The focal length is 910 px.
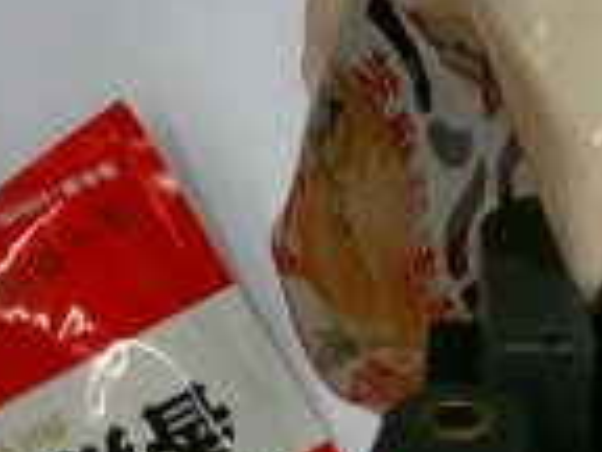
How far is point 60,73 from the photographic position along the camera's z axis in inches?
12.48

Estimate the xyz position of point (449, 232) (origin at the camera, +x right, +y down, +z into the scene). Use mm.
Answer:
(20, 1, 121)

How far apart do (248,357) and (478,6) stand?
8.78 inches

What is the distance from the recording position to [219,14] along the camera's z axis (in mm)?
328

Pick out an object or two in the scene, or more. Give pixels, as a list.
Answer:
- spouted pouch (482, 106)

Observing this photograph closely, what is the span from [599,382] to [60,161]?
24.2 centimetres

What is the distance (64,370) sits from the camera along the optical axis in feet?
0.917

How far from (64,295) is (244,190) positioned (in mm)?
66

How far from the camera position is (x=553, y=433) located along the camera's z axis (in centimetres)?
7.6

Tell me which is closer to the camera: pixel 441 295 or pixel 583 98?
pixel 583 98

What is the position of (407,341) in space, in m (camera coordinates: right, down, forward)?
(0.018, 0.019, 0.153)

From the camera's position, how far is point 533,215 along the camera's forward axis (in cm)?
9.9

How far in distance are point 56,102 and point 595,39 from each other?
0.837 feet

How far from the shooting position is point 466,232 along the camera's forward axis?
0.381 ft

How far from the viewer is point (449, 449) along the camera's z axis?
6.5cm

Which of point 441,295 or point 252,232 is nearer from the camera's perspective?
point 441,295

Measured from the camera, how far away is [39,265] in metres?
0.282
